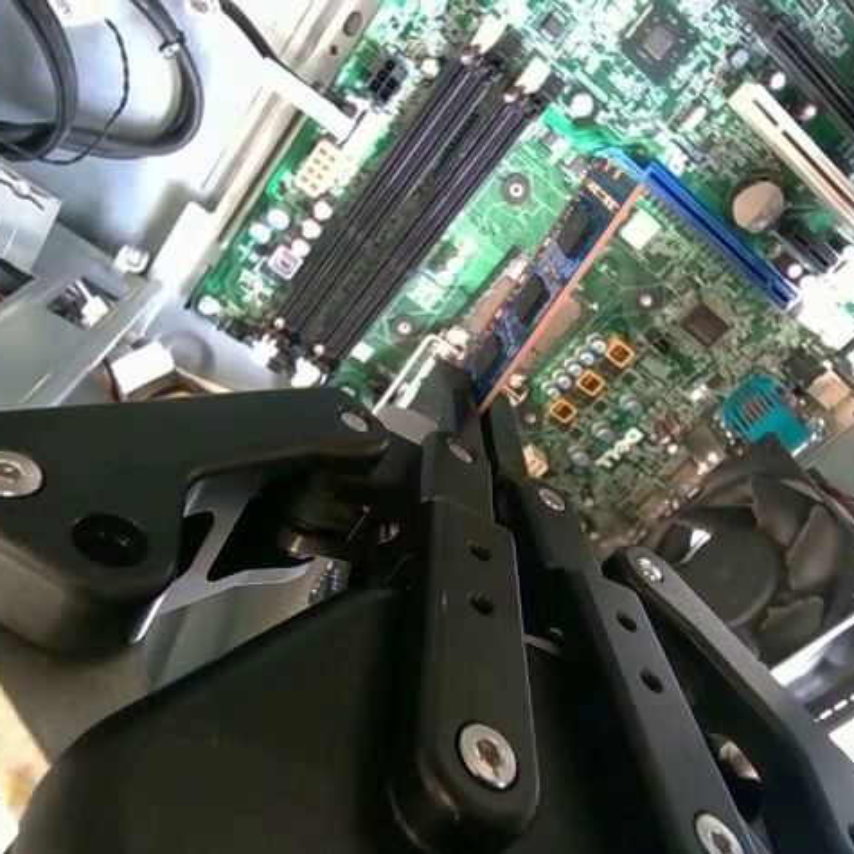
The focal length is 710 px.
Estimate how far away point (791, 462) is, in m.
0.270
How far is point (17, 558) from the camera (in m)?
0.062
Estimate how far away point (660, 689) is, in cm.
8.1
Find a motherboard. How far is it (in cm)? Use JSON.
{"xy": [664, 189], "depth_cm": 28.1}
